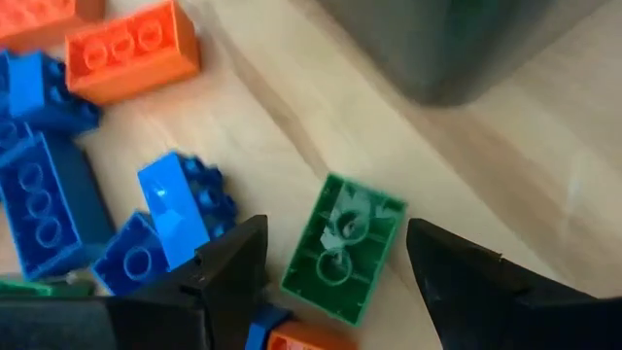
If a vertical line through the gripper splits the frame and I delete the piece holding the small blue square plastic brick @ [44, 106], is it the right or left piece that gets deleted? Answer: left
If a pointer moved straight across the picture from right to left, would it pass the small blue block @ [273, 315] before the small blue square plastic brick @ [44, 106]? Answer: yes
